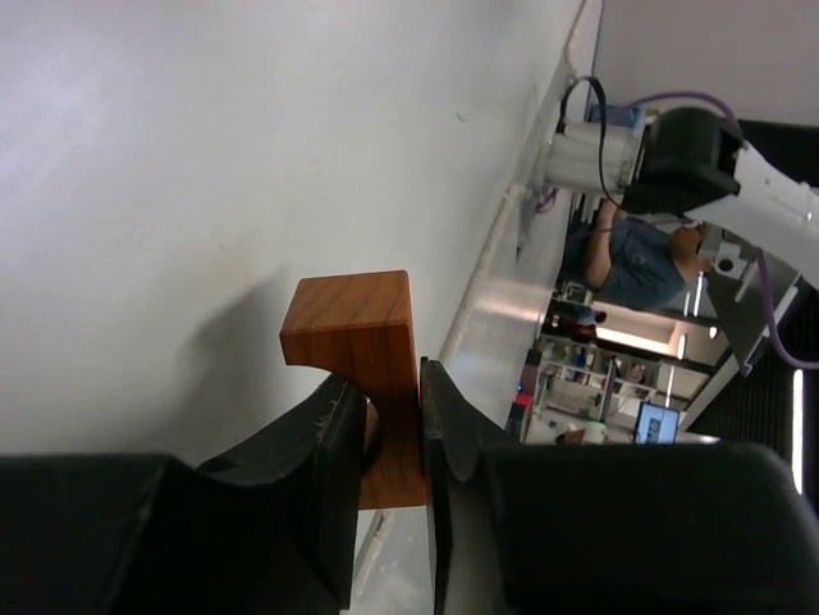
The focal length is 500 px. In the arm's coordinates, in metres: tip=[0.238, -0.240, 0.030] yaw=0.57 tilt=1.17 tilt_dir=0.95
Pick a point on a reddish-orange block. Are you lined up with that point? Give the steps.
Reddish-orange block: at (367, 336)
Where the gripper would land if lowered straight down: (297, 345)
Offset right in the image ≈ -0.025 m (measured in the arm's xy plane; from this camera angle, the point appears right of the landing spot)
Offset up in the image ≈ 0.029 m
Image right, in the arm's axes = (cos(yaw), sin(yaw)) = (cos(0.57), sin(0.57)) = (0.842, 0.540)
Image up, in the arm's axes = (-sin(yaw), cos(yaw)) = (-0.540, 0.842)
Move = offset right × image right + offset up × image up = -0.025 × (0.842, 0.540) + 0.029 × (-0.540, 0.842) = (-0.037, 0.011) m
Target = tip + move = (0.238, -0.240) + (-0.037, 0.011) = (0.201, -0.229) m
Length of the move = √((-0.037)² + 0.011²) = 0.039 m
Lined up (within 0.02 m)? 0.039 ≥ 0.02, so no
